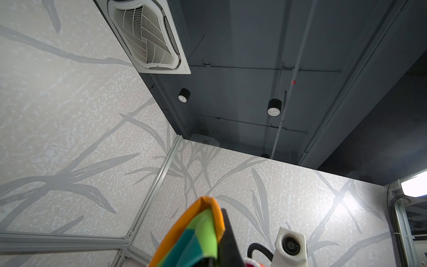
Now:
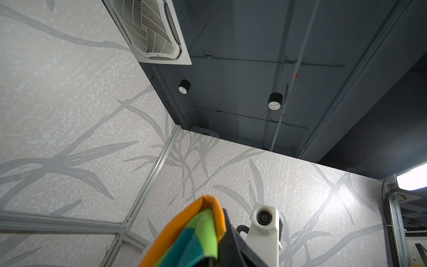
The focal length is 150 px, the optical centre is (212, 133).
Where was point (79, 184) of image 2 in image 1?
[82, 200]
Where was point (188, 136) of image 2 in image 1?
[190, 146]
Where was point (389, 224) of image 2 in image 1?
[397, 232]
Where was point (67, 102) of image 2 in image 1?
[71, 119]
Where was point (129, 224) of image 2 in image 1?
[131, 238]
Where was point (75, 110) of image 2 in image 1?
[79, 126]
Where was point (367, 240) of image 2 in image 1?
[376, 249]
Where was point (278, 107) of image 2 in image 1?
[278, 113]
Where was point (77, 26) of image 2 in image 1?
[82, 45]
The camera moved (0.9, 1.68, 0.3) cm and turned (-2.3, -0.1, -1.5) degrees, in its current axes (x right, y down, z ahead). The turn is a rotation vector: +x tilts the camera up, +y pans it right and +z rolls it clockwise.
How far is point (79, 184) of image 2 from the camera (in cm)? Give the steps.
Match in image 1: (82, 200)
Lens distortion: small
Corrected for the turn = (82, 200) rotated by (2.3, 0.1, 1.5) degrees = (83, 189)
Disparity in y = 189 - 184 = 5 px, too small to triangulate
Estimated depth ≈ 50.4 cm
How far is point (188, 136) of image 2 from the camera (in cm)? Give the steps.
Match in image 1: (190, 146)
Lens distortion: small
Corrected for the turn = (190, 146) rotated by (2.3, 0.1, 1.5) degrees = (190, 139)
Disparity in y = 139 - 136 = 3 px, too small to triangulate
Estimated depth ≈ 93.7 cm
